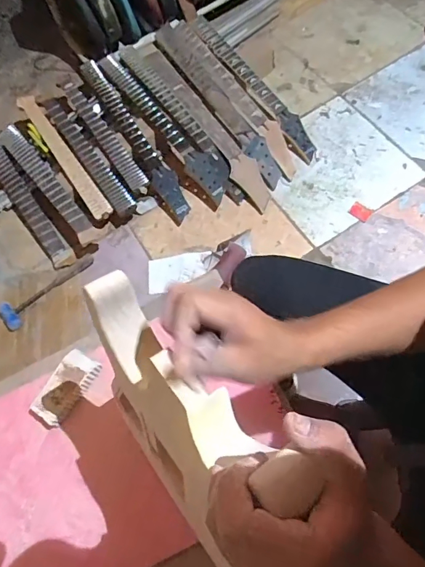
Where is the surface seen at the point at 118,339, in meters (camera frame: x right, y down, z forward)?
(-0.092, 0.055, 0.427)

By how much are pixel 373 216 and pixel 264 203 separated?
0.304 metres

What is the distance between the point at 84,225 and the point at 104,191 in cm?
11.8

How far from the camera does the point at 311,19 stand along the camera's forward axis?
1.497 metres

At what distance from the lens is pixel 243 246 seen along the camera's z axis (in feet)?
3.968

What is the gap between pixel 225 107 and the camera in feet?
4.405

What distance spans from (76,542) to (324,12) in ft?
5.368

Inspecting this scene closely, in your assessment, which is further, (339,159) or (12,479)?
(339,159)

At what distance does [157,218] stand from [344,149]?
1.937ft

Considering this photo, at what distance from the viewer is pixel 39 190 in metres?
1.295

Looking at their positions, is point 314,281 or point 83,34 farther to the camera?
point 83,34

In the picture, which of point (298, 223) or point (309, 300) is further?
point (298, 223)

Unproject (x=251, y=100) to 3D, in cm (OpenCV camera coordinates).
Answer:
(11.9, -55.5, 133.2)

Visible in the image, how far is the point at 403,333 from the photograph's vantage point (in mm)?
382

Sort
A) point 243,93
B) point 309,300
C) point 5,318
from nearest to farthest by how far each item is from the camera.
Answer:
point 309,300
point 5,318
point 243,93

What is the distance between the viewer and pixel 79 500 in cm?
65.8

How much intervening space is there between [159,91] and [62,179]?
406mm

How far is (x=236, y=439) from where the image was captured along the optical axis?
33.2cm

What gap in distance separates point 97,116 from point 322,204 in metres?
0.748

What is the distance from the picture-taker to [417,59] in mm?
1384

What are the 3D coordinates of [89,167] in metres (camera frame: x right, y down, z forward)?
(-0.369, -0.347, 1.318)

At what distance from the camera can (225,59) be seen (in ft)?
4.580

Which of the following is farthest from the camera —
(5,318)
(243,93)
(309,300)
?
(243,93)
